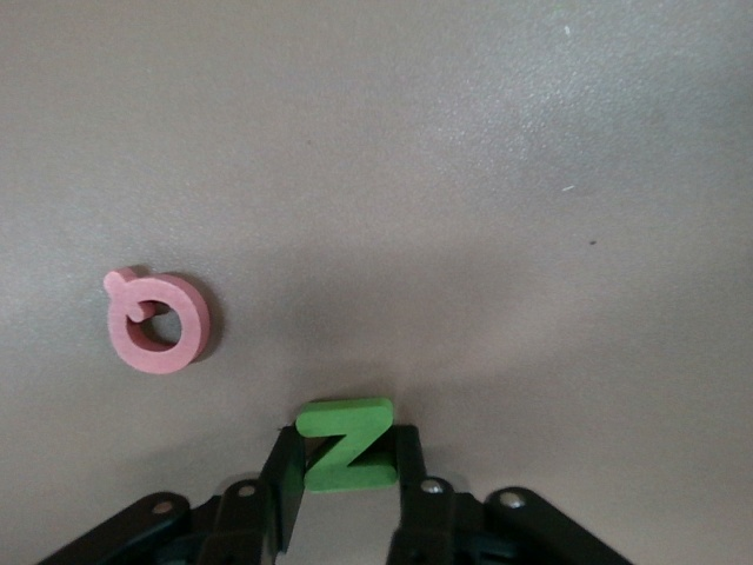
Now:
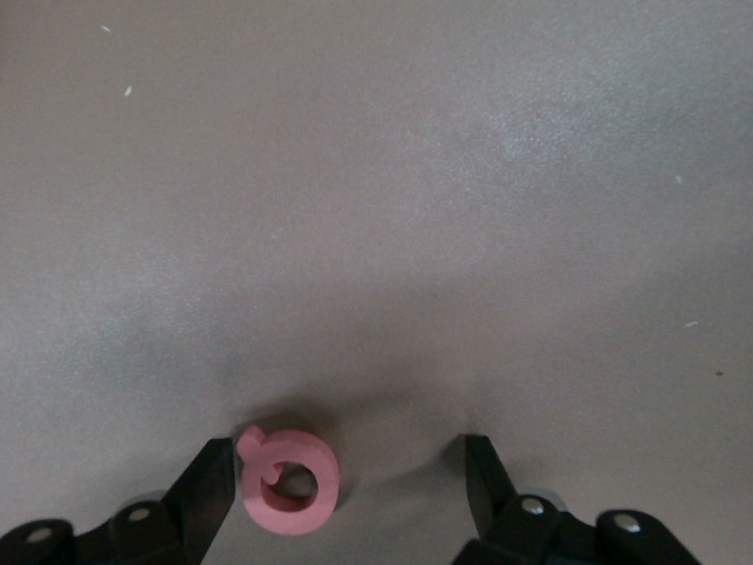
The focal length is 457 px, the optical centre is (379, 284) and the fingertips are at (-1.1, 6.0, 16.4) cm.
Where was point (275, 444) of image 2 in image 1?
[143, 282]
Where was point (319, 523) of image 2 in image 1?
[180, 364]
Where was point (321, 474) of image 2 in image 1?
[185, 316]
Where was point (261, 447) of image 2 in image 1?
[127, 284]
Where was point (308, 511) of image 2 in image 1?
[169, 353]
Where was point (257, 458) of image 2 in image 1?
[122, 294]
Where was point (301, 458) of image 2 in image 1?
[165, 297]
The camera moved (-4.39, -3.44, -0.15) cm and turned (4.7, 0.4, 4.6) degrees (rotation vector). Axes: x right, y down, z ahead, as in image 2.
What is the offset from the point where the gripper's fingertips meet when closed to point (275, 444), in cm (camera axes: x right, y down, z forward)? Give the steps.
Match in image 1: (143, 282)
Lens distortion: small
With the camera's turn undone = (143, 282) rotated by (-4.7, -0.4, -4.6) degrees = (140, 339)
Parallax in x = 140 − 275 = -135 px
Pixels from centre = 140 − 379 = -239 px
Depth = (focal length × move right − pixels from centre × move ahead) / parallax = (457 × (-4.39) − (-239) × (-0.15)) / (-135) = (-2006.23 − 35.85) / (-135) = -2042.08 / (-135) = 15.1 cm
Right of the camera = (x − centre x) × depth / focal length = (275 − 379) × 15.1 / 457 = -3.4 cm
Down from the camera = (y − centre y) × depth / focal length = (444 − 284) × 15.1 / 457 = 5.3 cm
Offset = (right, down, depth) − fingertips = (-3.4, 5.3, 15.1) − (-1.1, 6.0, 16.4) = (-2.3, -0.7, -1.3) cm
Is that point where the fingertips would close? maybe
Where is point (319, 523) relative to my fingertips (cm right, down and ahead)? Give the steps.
Match in image 1: (180, 364)
Lens distortion: small
With the camera's turn undone = (180, 364) rotated by (-4.7, -0.4, -4.6) degrees = (181, 420)
Parallax in x = 181 − 319 = -138 px
Pixels from centre = 181 − 379 = -198 px
Depth = (focal length × move right − pixels from centre × move ahead) / parallax = (457 × (-4.39) − (-198) × (-0.15)) / (-138) = (-2006.23 − 29.7) / (-138) = -2035.93 / (-138) = 14.8 cm
Right of the camera = (x − centre x) × depth / focal length = (319 − 379) × 14.8 / 457 = -1.9 cm
Down from the camera = (y − centre y) × depth / focal length = (523 − 284) × 14.8 / 457 = 7.7 cm
Offset = (right, down, depth) − fingertips = (-1.9, 7.7, 14.8) − (-1.1, 6.0, 16.4) = (-0.8, 1.7, -1.6) cm
Is that point where the fingertips would close? maybe
